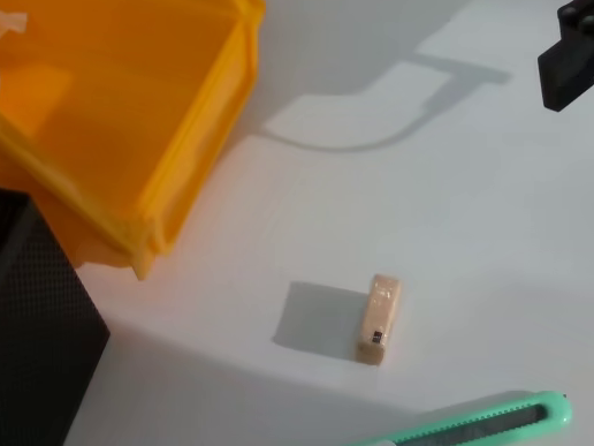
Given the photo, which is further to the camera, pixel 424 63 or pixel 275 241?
pixel 424 63

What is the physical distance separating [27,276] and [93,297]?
0.321 feet

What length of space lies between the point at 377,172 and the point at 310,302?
0.258 feet

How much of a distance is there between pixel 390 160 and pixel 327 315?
0.296 ft

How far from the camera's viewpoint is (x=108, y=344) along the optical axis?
30.1 cm

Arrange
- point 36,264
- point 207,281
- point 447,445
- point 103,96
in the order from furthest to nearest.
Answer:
point 103,96 > point 207,281 > point 447,445 > point 36,264

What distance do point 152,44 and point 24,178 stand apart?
135mm

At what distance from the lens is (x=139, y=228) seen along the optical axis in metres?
0.258

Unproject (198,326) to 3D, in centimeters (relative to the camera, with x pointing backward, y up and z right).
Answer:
(-30.5, -4.5, -4.3)

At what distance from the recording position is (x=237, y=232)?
0.330m

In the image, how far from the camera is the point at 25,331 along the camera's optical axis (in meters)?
0.224

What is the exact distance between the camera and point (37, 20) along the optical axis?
360 mm

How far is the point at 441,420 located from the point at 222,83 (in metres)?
0.168

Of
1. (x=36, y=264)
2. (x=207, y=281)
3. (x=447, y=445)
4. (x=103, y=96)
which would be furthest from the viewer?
(x=103, y=96)

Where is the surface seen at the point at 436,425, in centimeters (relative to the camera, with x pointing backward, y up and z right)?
(-27.5, -7.9, 5.5)

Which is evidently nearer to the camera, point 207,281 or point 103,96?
point 207,281

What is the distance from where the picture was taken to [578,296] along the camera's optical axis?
12.27 inches

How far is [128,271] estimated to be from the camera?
320 millimetres

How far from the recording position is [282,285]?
31.6 cm

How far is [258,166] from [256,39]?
0.062m

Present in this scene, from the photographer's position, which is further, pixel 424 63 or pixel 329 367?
pixel 424 63

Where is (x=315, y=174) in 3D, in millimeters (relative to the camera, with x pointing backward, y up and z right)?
(-347, 24, 9)

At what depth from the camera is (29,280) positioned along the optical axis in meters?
0.219
